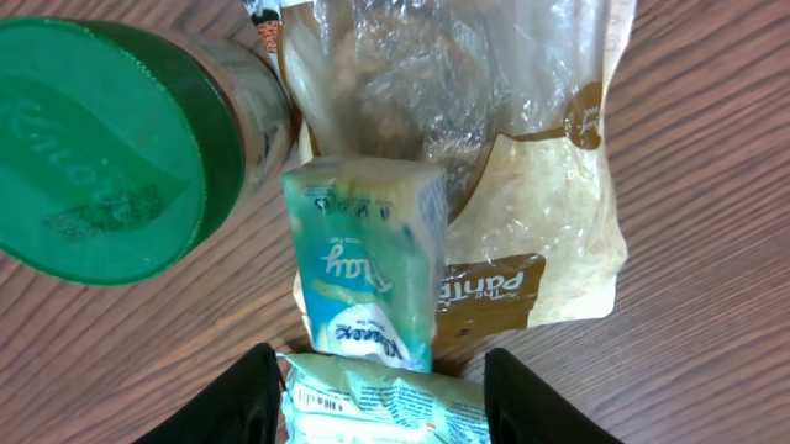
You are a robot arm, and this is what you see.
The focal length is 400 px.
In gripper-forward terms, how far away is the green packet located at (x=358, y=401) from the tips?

Along where the gripper points, the separation between its tips and the green packet located at (x=358, y=401) is 73 mm.

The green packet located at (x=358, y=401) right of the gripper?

Nope.

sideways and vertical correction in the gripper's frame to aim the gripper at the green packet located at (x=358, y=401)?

To line the gripper up with the green packet located at (x=358, y=401) in its own frame, it should move 17 mm left and 96 mm down.

